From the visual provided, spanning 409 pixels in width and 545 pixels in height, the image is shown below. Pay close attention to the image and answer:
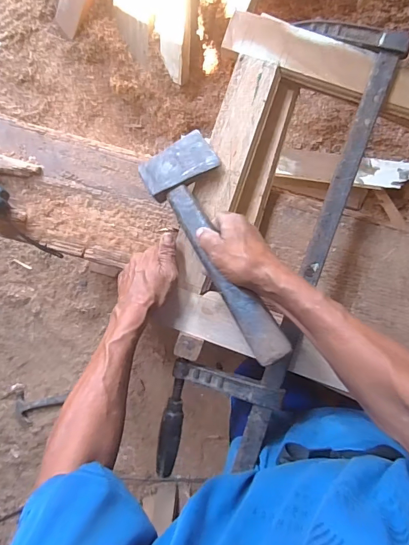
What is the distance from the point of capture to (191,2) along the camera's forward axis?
946mm

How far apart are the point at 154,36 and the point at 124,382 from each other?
982mm

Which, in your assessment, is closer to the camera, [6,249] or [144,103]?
[144,103]

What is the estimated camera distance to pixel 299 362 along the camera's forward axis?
57.1 centimetres

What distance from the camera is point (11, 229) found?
25.04 inches

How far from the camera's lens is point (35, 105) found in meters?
1.266

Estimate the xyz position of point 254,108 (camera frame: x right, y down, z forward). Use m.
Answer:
(0.073, -0.242, 0.547)

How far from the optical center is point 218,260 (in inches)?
17.69

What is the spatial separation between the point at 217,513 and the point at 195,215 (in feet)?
1.103

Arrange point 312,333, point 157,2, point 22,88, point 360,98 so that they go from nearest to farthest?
1. point 312,333
2. point 360,98
3. point 157,2
4. point 22,88

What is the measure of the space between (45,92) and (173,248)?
1028mm

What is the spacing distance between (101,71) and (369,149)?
34.01 inches

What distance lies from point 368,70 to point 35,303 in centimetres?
121.2

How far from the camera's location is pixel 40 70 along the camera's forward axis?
1242 mm

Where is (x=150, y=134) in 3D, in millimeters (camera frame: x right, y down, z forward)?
(-175, -447, 1212)

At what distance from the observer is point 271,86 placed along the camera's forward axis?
543mm

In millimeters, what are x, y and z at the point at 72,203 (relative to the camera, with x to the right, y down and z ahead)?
(-223, -118, 649)

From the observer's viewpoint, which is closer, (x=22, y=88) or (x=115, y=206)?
(x=115, y=206)

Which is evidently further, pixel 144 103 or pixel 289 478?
pixel 144 103

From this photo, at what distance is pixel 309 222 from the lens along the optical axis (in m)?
0.621

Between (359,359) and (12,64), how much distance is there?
1404mm

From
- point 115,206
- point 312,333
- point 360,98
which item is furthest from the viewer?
point 115,206

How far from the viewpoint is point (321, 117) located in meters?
1.037
